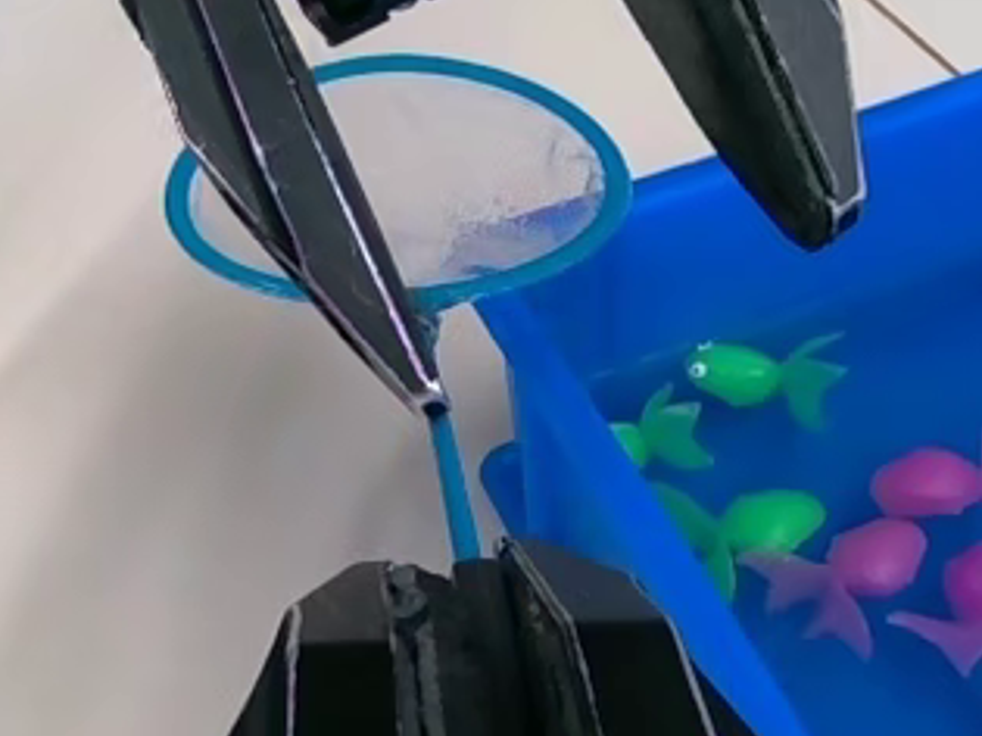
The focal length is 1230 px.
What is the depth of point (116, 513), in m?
0.34
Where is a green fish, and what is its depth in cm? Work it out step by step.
Pixel: (734, 372)
Edge pixels: (704, 391), (834, 381)
Size in pixels = √((834 - 704)² + (391 - 381)²) = 130 px
Actual size ≈ 3.4 cm
Depth = focal length · actual size / size in pixels = 1230 · 3.4 / 130 = 32.2 cm
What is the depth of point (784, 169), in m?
0.14
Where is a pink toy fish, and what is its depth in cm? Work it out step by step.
Pixel: (871, 559)
Edge pixels: (831, 544), (861, 655)
Size in pixels = √((861 - 831)² + (655 - 544)²) = 115 px
Actual size ≈ 2.6 cm
Depth = focal length · actual size / size in pixels = 1230 · 2.6 / 115 = 27.8 cm
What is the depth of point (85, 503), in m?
0.34
